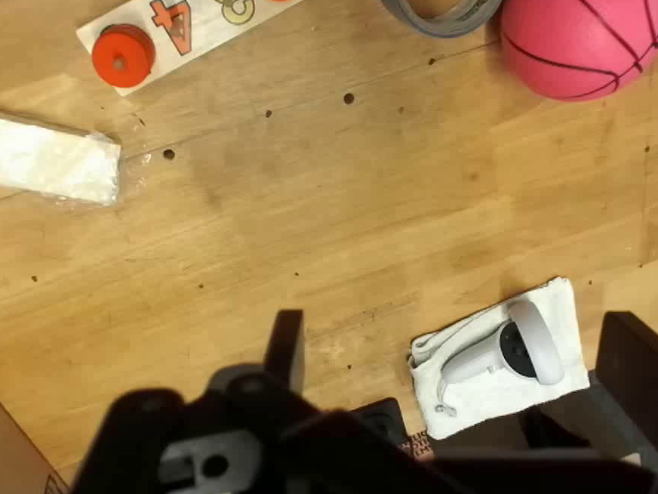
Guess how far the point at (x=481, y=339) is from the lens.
about 24.9 inches

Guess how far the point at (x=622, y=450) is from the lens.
about 38.9 inches

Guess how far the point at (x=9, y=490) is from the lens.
about 20.9 inches

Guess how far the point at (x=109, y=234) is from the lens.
about 19.5 inches

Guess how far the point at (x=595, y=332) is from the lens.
about 27.0 inches

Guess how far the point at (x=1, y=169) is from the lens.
about 16.8 inches

